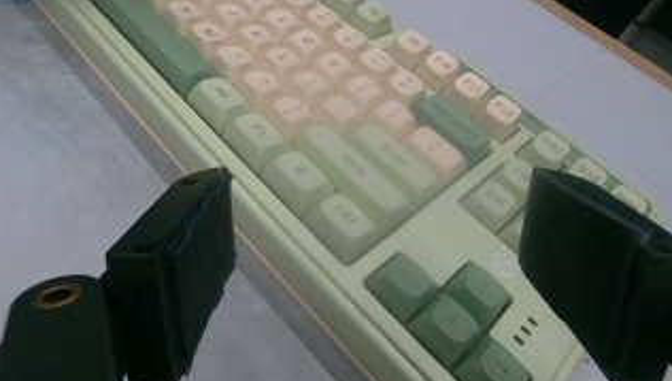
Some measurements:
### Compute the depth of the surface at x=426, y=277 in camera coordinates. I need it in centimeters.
15.0cm

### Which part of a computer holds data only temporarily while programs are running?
RAM, the main memory

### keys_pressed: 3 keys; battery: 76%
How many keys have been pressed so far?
So far, 3 keys have been pressed.

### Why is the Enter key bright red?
The Enter key isn't bright red; it is light green.

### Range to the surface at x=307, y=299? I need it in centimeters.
15.6cm

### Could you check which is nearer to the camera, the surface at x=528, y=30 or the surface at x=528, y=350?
the surface at x=528, y=350

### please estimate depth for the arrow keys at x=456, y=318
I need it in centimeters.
14.2cm

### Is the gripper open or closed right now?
It is open

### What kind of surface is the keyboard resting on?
A pale, flat tabletop

